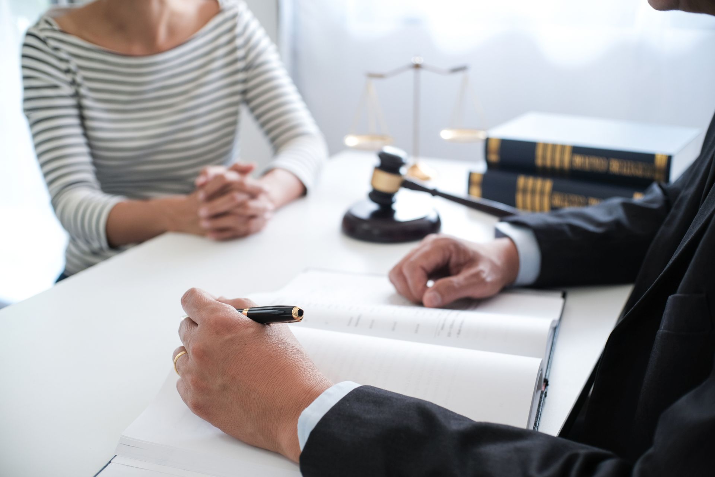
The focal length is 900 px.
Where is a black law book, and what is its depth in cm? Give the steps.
Location: (592, 149)
Edge pixels: (487, 142), (697, 153)
Size in the image = sqrt((697 - 487)^2 + (153 - 142)^2) = 210 px
Physical size ≈ 24.4 cm
Depth = focal length * physical size / size in the image = 900 * 24.4 / 210 = 104.6 cm
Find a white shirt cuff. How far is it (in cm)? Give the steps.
Location: (321, 408)
Edge pixels: (298, 443), (347, 381)
Size in the image = sqrt((347 - 298)^2 + (443 - 381)^2) = 79 px
Physical size ≈ 5.3 cm
Depth = focal length * physical size / size in the image = 900 * 5.3 / 79 = 60.4 cm
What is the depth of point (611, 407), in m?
0.659
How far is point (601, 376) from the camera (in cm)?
65.7
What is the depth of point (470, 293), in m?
0.797
